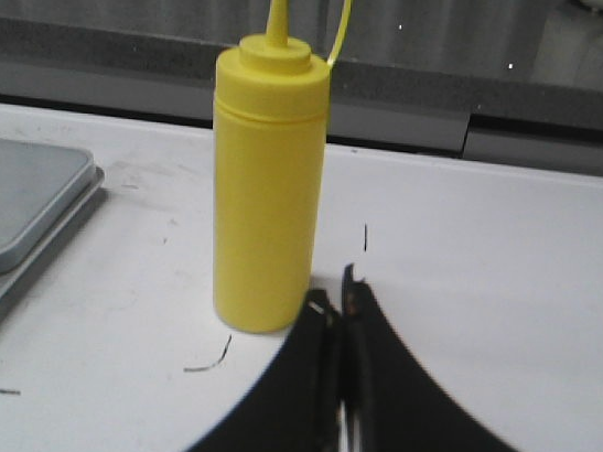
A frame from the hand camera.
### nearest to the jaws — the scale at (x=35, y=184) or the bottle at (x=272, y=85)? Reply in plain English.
Looks like the bottle.

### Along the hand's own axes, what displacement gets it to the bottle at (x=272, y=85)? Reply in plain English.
It's 3.2 cm left, 2.1 cm up and 16.7 cm forward.

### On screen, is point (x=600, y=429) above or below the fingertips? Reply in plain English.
In the frame, point (x=600, y=429) is below the fingertips.

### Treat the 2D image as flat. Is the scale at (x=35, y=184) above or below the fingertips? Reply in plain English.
The scale at (x=35, y=184) appears above the fingertips in the 2D image.

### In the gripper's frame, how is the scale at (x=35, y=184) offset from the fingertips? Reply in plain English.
The TCP reaches the scale at (x=35, y=184) after a tool-frame translation of 21.8 cm left, 7.2 cm down and 27.2 cm forward.

